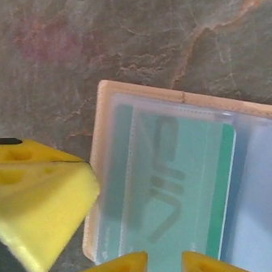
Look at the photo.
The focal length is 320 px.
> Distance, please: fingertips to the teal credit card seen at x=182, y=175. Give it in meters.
0.052 meters.
